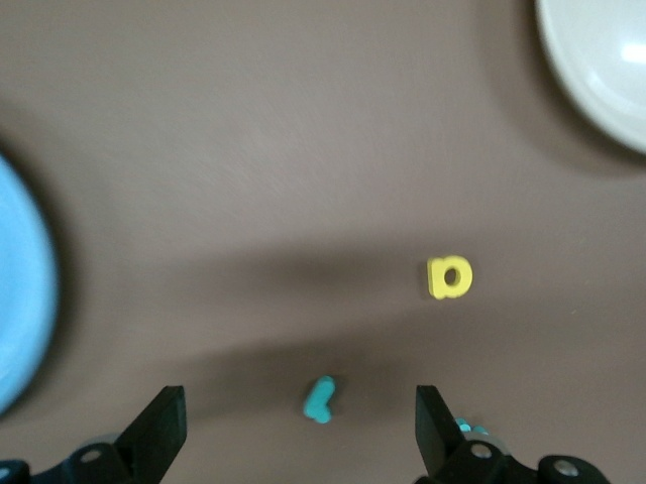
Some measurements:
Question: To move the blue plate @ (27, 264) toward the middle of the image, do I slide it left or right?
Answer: right

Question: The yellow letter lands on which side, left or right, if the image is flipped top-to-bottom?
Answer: right

